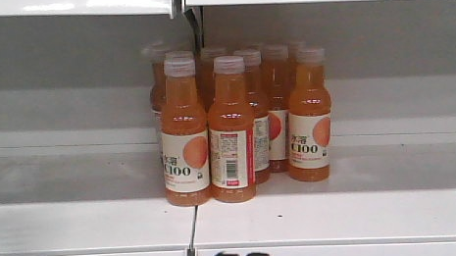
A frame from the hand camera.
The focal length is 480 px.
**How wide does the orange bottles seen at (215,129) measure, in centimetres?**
Approximately 5.9 centimetres

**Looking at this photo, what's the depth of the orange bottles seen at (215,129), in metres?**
Approximately 0.644 metres

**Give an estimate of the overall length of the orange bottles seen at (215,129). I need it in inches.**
Approximately 7.9 inches

